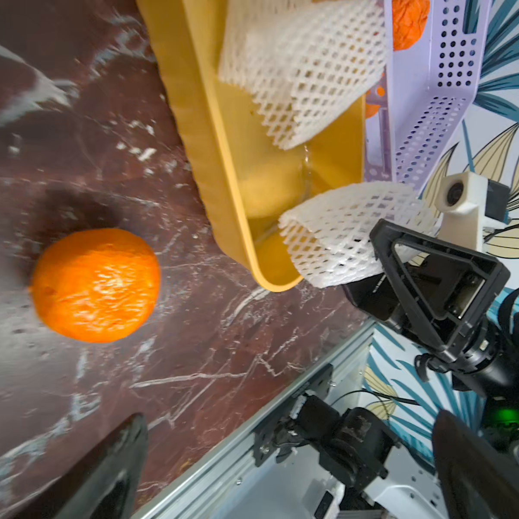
Query: A stop to keep the orange seen at (95, 283) from being dragged toward the gripper should go on which side of the orange seen at (95, 283), left or right, in the camera's view?
Result: right
Query: Say the orange seen at (95, 283) is blown rightward. Does it drift toward the edge or the middle of the image?
Result: the middle
